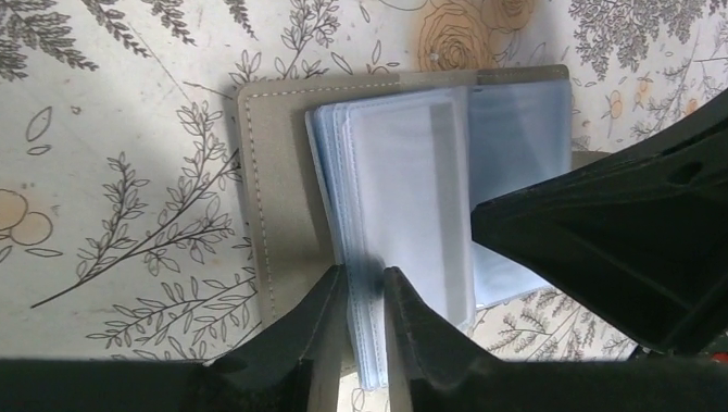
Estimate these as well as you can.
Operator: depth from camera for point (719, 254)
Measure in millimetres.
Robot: Somewhere near 135 millimetres.
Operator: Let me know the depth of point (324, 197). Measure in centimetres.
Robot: About 15.3 centimetres.
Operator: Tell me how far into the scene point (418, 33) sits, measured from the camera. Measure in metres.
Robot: Somewhere near 0.171 metres.
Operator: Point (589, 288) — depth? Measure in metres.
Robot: It's 0.168 metres away.
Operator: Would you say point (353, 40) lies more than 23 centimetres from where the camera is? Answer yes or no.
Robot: No.
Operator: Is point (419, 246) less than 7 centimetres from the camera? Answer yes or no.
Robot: No.
